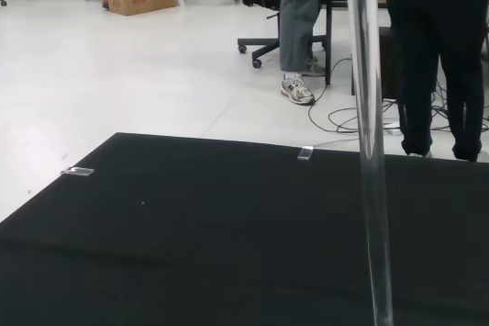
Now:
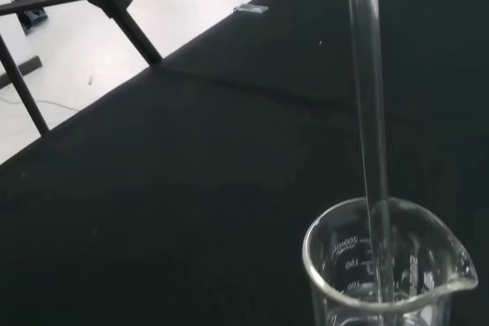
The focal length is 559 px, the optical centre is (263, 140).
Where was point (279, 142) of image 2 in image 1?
[110, 303]
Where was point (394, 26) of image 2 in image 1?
[203, 184]
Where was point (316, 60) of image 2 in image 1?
[140, 219]
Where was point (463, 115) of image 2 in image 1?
[257, 262]
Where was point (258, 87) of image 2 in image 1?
[88, 250]
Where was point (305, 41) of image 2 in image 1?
[129, 202]
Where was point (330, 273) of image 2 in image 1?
out of view
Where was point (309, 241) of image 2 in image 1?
out of view
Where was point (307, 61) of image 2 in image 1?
[132, 221]
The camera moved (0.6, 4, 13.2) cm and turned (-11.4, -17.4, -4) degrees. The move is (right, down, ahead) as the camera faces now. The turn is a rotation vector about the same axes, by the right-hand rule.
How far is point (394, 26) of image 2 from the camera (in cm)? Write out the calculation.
Match in image 1: (203, 184)
Lens distortion: small
Without the rotation = (203, 184) rotated by (11.4, 17.4, 4) degrees = (376, 73)
Shift in y = 73 − 26 = 47 px
Pixels from centre = 73 − 140 = -67 px
Depth = (focal length × move down − pixels from centre × move ahead) ÷ shift = (559 × 4 − (-67) × 13.2) ÷ 47 = (2236 − (-884.4)) ÷ 47 = 3120.4 ÷ 47 = 66.4 cm
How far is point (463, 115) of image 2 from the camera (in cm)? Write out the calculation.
Match in image 1: (257, 262)
Lens distortion: small
Without the rotation = (257, 262) rotated by (11.4, 17.4, 4) degrees = (425, 156)
Shift in y = 156 − 115 = 41 px
Pixels from centre = 156 − 140 = 16 px
Depth = (focal length × move down − pixels from centre × move ahead) ÷ shift = (559 × 4 − 16 × 13.2) ÷ 41 = (2236 − 211.2) ÷ 41 = 2024.8 ÷ 41 = 49.4 cm
